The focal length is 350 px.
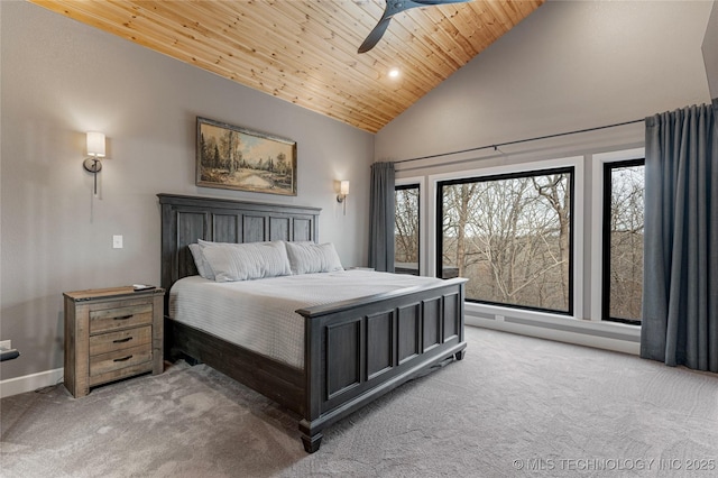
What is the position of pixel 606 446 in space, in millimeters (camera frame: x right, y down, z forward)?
(1400, 1171, 1957)

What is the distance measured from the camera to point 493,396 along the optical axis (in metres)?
2.56

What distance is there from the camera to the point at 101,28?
2.92m

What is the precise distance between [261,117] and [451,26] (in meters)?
2.44

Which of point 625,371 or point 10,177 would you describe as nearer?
point 10,177

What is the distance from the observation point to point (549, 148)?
403 cm

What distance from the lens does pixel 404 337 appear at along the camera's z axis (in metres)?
2.63

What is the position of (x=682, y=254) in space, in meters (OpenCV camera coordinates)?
(2.97, 0.14, 3.17)

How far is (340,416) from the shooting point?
2.06 m

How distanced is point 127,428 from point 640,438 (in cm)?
305

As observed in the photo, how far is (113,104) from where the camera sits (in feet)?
9.91

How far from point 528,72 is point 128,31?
167 inches

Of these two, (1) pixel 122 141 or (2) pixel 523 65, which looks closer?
(1) pixel 122 141

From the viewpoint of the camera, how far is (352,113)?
5.06m

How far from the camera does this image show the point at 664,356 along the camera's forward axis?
322 cm

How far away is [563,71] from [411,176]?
2248 mm

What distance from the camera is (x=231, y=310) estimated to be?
2.51 meters

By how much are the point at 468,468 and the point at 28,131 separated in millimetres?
3729

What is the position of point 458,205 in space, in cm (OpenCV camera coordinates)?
(145, -48, 505)

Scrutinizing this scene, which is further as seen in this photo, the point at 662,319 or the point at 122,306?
the point at 662,319

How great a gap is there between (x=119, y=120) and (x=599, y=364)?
16.1 feet

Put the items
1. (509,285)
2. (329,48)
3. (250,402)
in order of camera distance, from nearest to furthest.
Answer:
(250,402)
(329,48)
(509,285)

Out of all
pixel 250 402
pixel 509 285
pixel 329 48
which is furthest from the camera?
pixel 509 285
